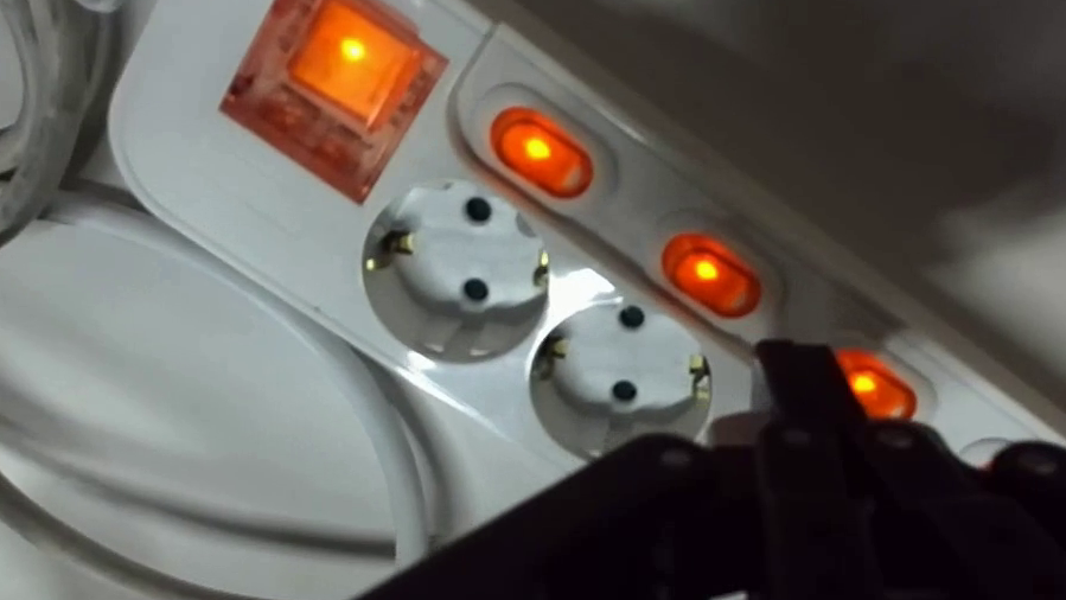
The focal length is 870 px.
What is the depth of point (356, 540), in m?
0.252
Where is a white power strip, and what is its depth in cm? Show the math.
Location: (471, 268)
Edge pixels: (453, 412), (667, 120)
Apparent size = √((667 − 453)² + (412 − 120)²) = 362 px
Physical size ≈ 7.7 cm
Depth = focal length × physical size ÷ apparent size = 870 × 7.7 ÷ 362 = 18.5 cm
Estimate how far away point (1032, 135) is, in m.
0.196
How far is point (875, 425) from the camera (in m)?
0.132
